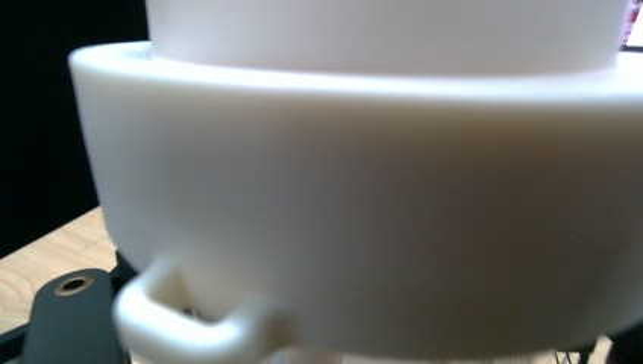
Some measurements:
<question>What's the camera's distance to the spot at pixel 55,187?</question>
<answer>I'd say 1.077 meters.</answer>
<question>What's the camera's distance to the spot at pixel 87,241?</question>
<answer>I'd say 0.429 meters.</answer>
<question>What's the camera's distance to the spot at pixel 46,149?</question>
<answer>I'd say 1.033 meters.</answer>
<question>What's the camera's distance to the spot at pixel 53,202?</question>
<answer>I'd say 1.082 meters.</answer>
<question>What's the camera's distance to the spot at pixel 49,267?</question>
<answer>I'd say 0.386 meters.</answer>
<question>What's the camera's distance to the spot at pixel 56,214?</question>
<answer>I'd say 1.097 meters.</answer>
